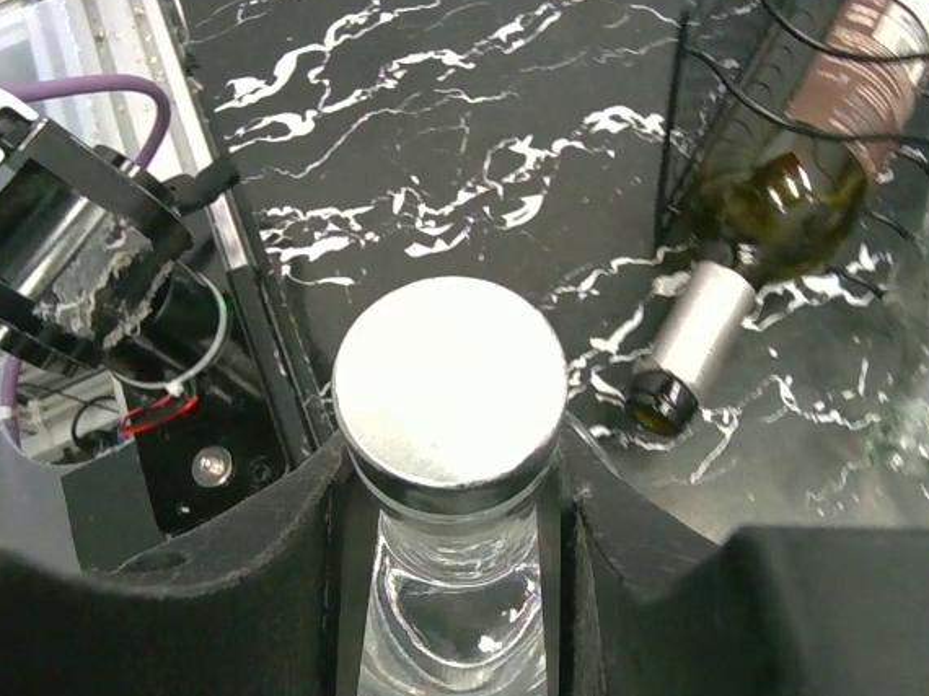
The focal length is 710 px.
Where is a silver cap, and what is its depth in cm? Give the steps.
Pixel: (450, 370)
Endpoints: (449, 277), (449, 517)
Size in pixels = 517 - 277 = 240 px
Actual size: about 3.5 cm
Distance = focal length * actual size / size in pixels = 710 * 3.5 / 240 = 10.4 cm
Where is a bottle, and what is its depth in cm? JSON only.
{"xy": [776, 194], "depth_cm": 29.0}
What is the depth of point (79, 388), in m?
0.373
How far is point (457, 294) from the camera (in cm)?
10.5
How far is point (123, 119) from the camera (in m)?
0.437
